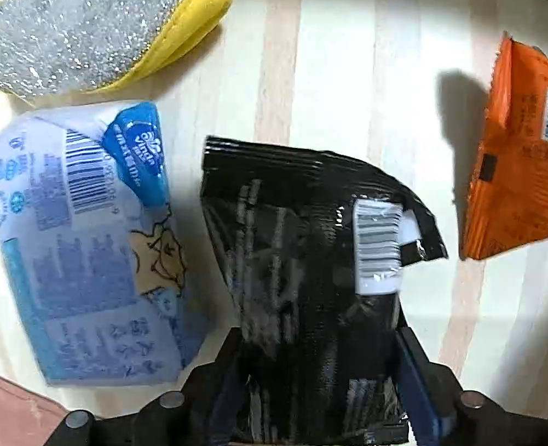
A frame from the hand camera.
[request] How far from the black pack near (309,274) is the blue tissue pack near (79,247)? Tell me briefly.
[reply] Straight line: 6.5 centimeters.
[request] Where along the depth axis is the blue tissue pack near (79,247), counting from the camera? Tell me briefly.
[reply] Estimated at 8.5 centimeters.
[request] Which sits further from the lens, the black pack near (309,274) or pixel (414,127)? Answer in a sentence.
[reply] Pixel (414,127) is further.
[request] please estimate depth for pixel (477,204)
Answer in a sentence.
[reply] It's 9.4 centimeters away.
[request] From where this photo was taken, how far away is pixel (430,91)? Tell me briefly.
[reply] Around 9.8 centimeters.
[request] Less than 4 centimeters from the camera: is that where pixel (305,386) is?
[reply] no
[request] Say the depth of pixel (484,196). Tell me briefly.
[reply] 9.2 centimeters, roughly.
